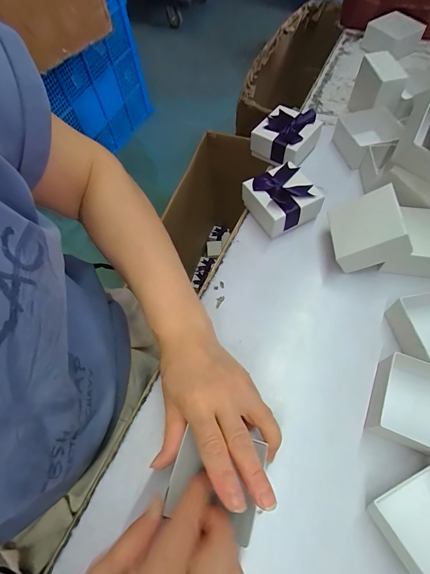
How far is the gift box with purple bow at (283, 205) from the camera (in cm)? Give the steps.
Edge pixels: (250, 213), (312, 183)
Real size ≈ 8.4 cm
Apparent size = √((312 - 250)² + (213 - 183)²) = 69 px
Focal length ≈ 290 px
Depth = focal length · real size / apparent size = 290 · 8.4 / 69 = 35.3 cm
